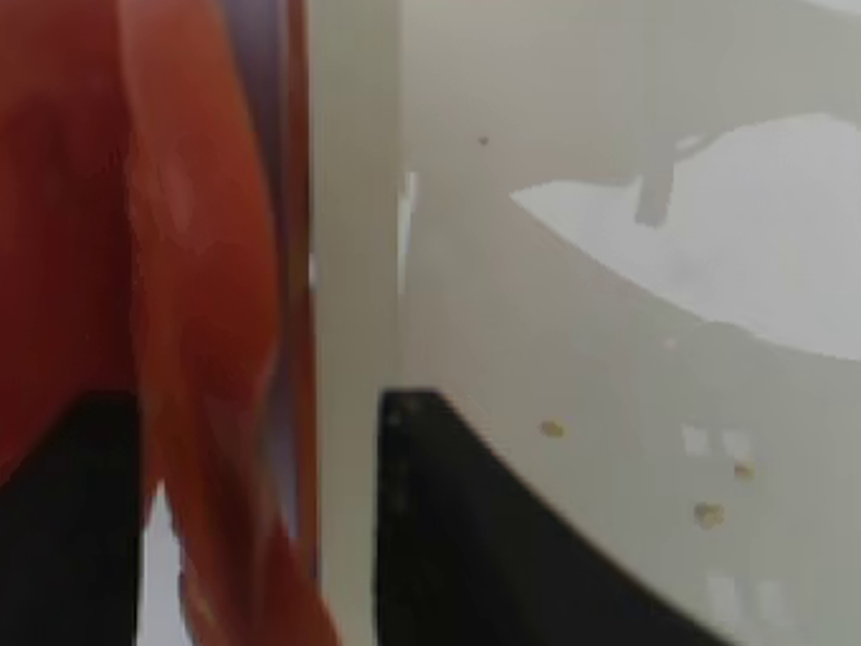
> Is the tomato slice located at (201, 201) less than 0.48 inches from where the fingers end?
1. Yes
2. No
2. No
